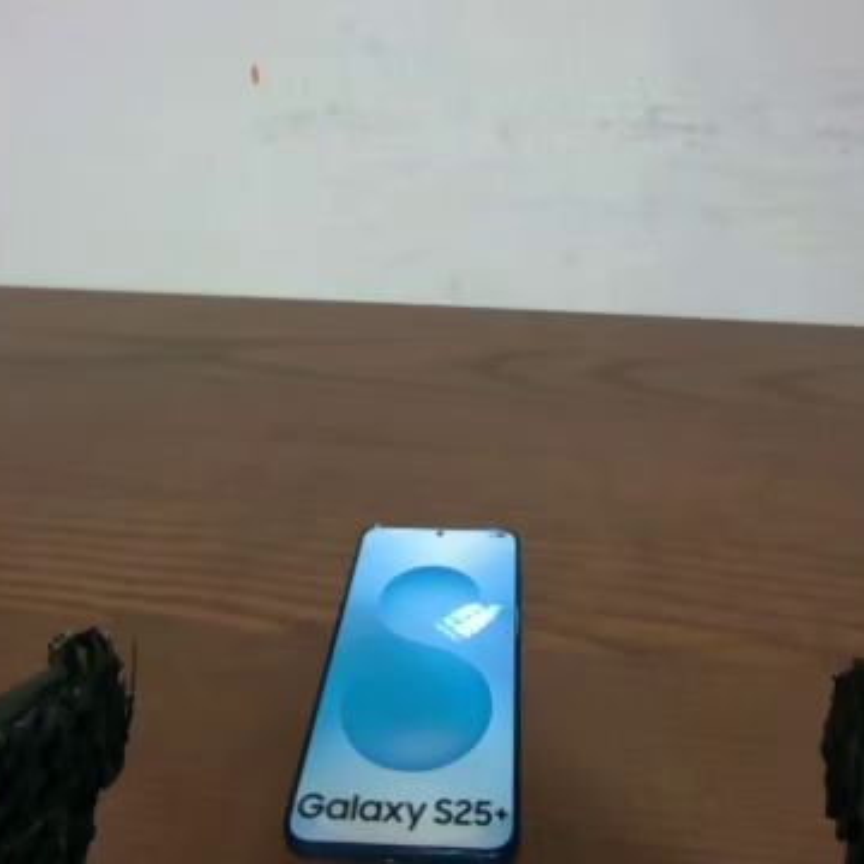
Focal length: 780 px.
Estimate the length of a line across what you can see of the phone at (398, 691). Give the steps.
Physical size ≈ 7.4 cm
Endpoints: (320, 690), (517, 695)
Size in pixels = √((517 − 320)² + (695 − 690)²) = 197 px
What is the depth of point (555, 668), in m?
0.313
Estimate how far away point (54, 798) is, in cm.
8.7
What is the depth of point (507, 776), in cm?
26.2
